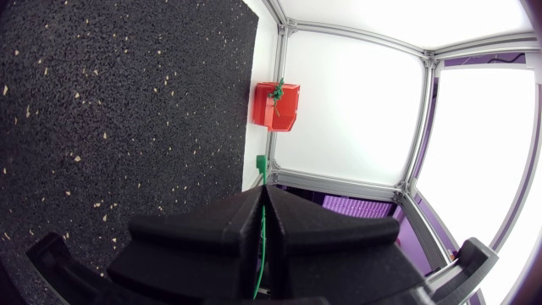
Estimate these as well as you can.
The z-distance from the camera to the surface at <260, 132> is 76.3 centimetres.
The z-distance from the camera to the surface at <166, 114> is 21.6 centimetres.
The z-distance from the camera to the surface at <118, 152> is 15.1 centimetres.
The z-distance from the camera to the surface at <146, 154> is 19.0 centimetres.
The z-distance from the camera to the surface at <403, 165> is 79.1 centimetres.
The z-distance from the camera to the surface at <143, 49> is 15.5 centimetres.
